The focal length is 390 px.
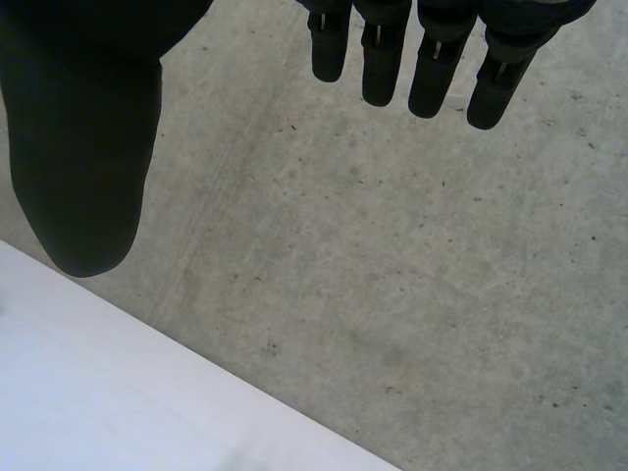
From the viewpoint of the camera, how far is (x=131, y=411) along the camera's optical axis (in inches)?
17.76

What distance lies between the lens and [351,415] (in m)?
0.636

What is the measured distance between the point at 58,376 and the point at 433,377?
52.4 centimetres

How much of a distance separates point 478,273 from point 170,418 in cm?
48.7

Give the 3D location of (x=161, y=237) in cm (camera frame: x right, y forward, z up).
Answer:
(-26.7, 69.1, -1.0)

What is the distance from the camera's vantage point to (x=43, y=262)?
72.4 centimetres

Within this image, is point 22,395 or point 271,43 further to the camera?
point 271,43

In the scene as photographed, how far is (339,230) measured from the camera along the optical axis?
0.643m

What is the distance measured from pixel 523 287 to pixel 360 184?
0.301m

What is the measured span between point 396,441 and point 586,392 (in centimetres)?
29.8

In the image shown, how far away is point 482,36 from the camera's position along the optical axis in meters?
0.614

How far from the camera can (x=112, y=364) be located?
52.2 centimetres

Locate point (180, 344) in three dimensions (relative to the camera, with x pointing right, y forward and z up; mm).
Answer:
(-229, 675, -197)

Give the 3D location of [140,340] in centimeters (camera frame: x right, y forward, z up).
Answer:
(-27.5, 62.3, -17.4)

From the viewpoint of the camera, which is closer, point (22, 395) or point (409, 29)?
point (22, 395)

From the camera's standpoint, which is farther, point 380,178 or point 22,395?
point 380,178

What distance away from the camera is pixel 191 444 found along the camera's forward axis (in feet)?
1.470

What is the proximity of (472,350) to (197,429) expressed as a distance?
0.422m

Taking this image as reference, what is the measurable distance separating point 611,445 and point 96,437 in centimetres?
70.4

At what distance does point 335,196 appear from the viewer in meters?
0.645

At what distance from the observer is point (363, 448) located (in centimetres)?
63.1
